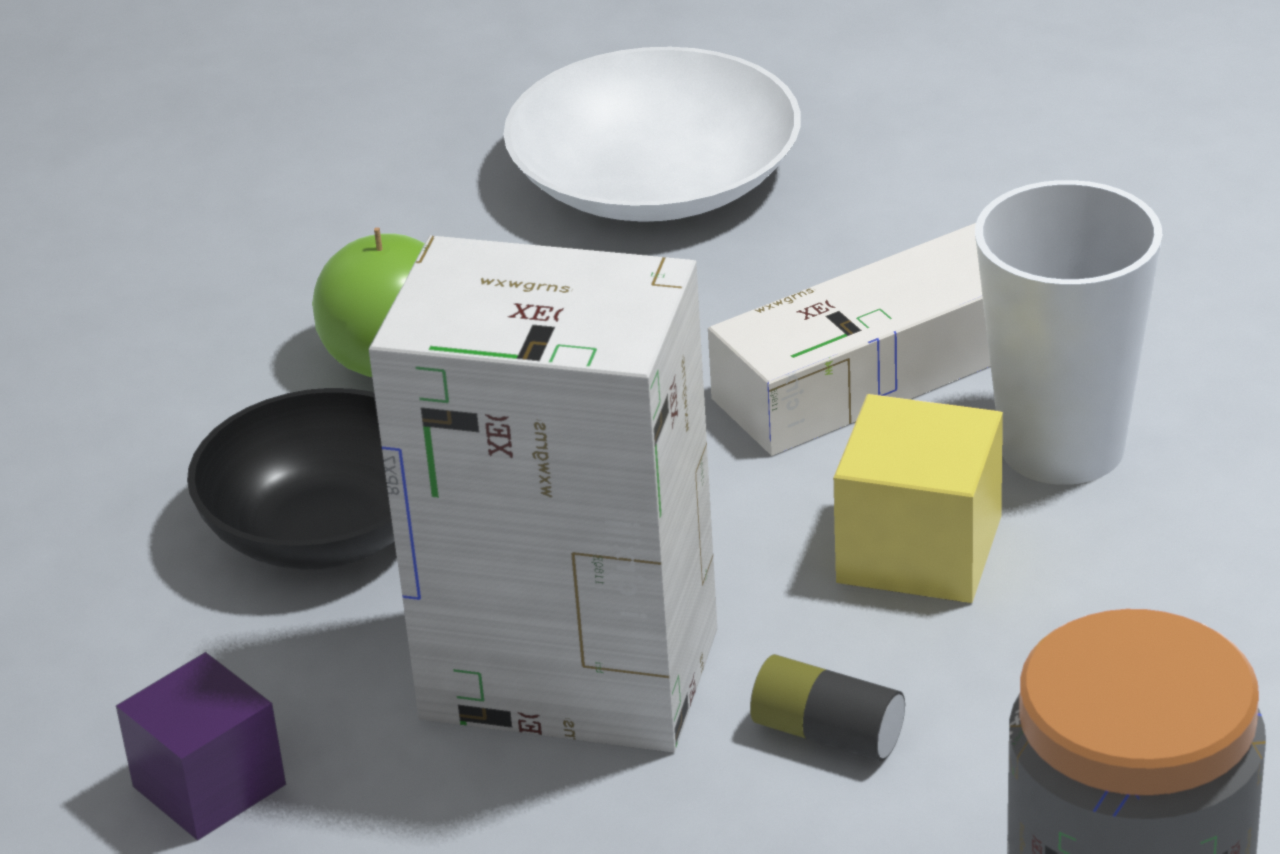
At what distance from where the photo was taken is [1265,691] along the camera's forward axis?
115.9 cm

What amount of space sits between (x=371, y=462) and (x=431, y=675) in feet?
0.496

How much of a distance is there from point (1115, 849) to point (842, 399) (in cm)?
34.9

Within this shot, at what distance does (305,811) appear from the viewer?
1138mm

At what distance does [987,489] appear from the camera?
1204 millimetres

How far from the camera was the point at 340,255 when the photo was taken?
4.343 feet

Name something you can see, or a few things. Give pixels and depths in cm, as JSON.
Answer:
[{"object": "bowl", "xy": [297, 480], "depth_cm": 128.4}, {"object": "cup", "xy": [1066, 325], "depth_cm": 120.3}]

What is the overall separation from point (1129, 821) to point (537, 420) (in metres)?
0.243

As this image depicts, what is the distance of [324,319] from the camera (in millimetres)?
1318

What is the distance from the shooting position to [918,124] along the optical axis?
147.8cm

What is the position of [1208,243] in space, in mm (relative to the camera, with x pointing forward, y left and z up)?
(1388, -247, 80)

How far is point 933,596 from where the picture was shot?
3.968 ft

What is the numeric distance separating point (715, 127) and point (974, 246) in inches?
7.44

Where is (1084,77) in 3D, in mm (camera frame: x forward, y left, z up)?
(1502, -209, 165)

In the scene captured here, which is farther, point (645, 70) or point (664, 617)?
point (645, 70)

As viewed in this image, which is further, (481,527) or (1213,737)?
(481,527)

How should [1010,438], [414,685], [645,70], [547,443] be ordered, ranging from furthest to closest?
[645,70] → [1010,438] → [414,685] → [547,443]

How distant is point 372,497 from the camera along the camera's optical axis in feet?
4.177
